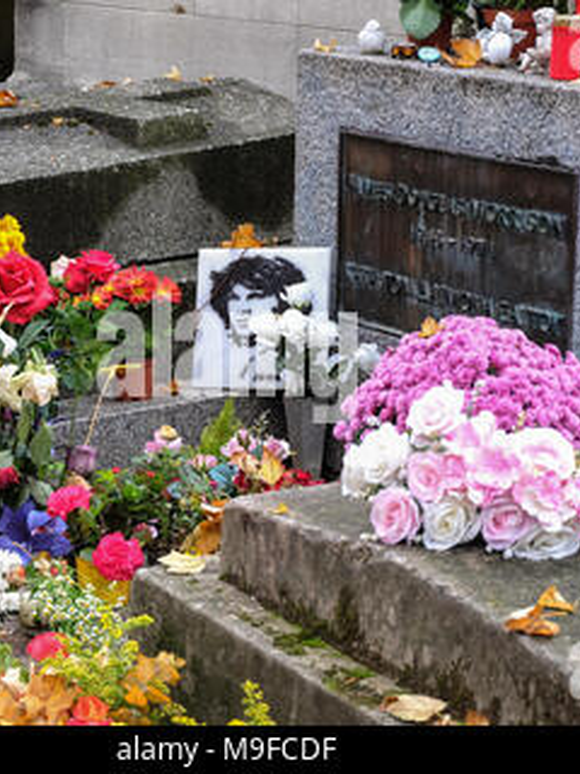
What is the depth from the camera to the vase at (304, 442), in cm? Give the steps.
Edge pixels: (304, 398), (314, 477)
Actual size across the line of sight ≈ 27.4 cm
Size in pixels = √((314 - 304)² + (477 - 398)²) = 80 px
Focal length ≈ 1590 px
Depth = focal length × actual size / size in pixels = 1590 × 27.4 / 80 = 544.6 cm
